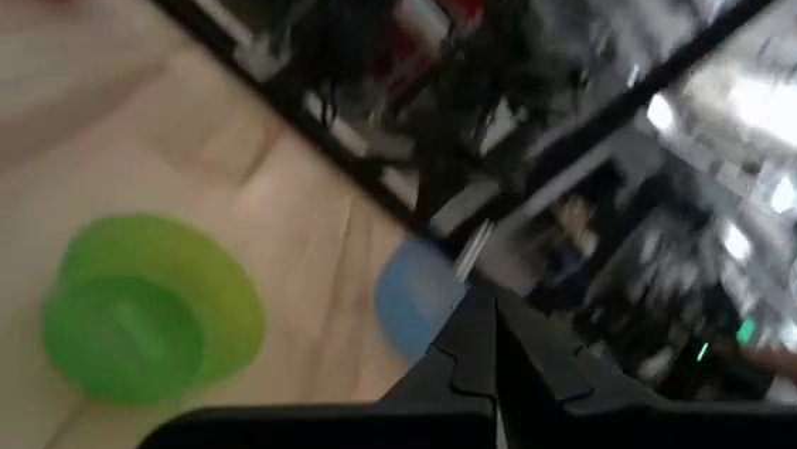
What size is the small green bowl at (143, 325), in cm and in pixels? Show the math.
Actual size ~ 11.5 cm
Edges: (153, 216), (153, 405)
Size in pixels = 405 - 216 = 189 px
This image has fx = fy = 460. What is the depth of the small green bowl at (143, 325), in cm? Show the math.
Depth = focal length * actual size / size in pixels = 460 * 11.5 / 189 = 28.0 cm
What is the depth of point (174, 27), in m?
0.555
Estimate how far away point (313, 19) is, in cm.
62.8
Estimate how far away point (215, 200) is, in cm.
41.8
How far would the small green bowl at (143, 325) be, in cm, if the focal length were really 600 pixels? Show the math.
Depth = focal length * actual size / size in pixels = 600 * 11.5 / 189 = 36.5 cm
